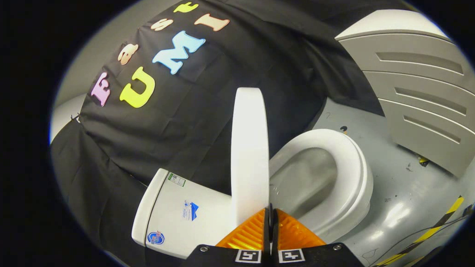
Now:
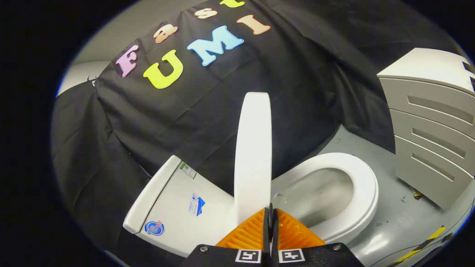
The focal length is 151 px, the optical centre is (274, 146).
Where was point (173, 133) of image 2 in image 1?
[164, 145]
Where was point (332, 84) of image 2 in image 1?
[307, 61]
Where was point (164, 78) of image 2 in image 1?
[140, 96]
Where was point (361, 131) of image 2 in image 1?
[348, 100]
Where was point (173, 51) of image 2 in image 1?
[140, 69]
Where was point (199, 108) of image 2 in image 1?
[180, 115]
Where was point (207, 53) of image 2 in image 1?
[173, 61]
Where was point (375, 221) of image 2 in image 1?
[380, 197]
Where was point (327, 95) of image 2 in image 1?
[305, 72]
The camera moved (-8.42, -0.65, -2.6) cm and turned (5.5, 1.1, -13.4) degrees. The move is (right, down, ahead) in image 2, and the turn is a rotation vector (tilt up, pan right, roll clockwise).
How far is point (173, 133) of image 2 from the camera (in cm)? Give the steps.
Match in image 1: (164, 145)
Lens distortion: too large to triangulate
Depth ≈ 92.2 cm
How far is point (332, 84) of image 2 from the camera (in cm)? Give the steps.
Match in image 1: (307, 61)
Lens distortion: too large to triangulate
Depth ≈ 109.1 cm
